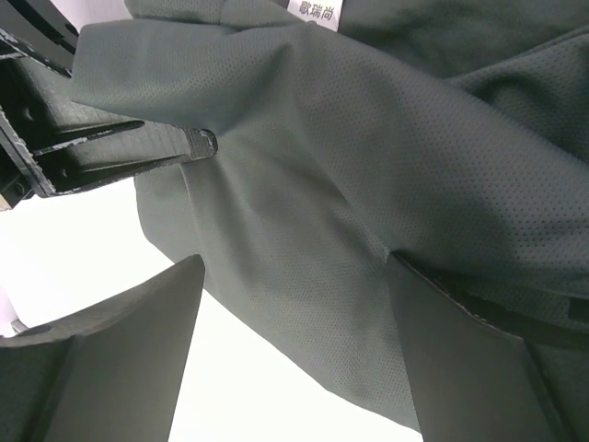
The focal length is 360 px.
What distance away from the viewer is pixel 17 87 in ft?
0.513

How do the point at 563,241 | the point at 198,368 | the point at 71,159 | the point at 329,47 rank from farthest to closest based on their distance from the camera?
1. the point at 198,368
2. the point at 71,159
3. the point at 329,47
4. the point at 563,241

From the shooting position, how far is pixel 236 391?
29.9cm

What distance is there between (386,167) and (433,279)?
1.57 inches

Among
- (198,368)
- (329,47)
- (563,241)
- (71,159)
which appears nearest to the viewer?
(563,241)

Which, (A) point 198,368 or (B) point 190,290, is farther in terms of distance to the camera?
(A) point 198,368

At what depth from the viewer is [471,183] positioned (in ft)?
0.353

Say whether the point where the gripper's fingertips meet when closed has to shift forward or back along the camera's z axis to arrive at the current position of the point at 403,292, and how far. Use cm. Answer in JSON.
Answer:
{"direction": "back", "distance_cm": 2.0}

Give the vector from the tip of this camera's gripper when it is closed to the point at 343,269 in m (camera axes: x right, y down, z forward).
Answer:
(0.022, 0.008, 0.020)

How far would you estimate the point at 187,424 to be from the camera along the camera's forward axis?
38.2cm

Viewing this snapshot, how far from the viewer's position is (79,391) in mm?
67

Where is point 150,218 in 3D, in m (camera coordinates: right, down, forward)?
(-0.097, 0.003, 0.236)

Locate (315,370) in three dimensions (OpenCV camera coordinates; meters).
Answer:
(0.008, 0.080, 0.184)

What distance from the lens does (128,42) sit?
0.493ft

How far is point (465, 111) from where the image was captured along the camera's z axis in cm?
10.9

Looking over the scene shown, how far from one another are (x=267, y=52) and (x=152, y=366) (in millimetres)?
110

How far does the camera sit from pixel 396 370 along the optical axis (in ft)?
0.533

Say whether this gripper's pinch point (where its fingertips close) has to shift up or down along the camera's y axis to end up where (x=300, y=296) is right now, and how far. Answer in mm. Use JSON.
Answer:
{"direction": "down", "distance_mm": 23}

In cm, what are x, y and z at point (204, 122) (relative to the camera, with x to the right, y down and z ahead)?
(-4.3, -4.1, 16.5)

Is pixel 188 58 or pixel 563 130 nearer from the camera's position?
pixel 563 130

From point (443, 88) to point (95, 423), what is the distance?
12.6 cm

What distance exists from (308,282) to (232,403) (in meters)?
0.198

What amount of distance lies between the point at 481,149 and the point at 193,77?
0.105 meters

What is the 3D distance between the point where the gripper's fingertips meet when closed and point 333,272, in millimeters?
30

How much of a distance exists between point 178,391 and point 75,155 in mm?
122

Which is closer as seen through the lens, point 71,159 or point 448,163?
point 448,163

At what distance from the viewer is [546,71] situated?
4.32 inches
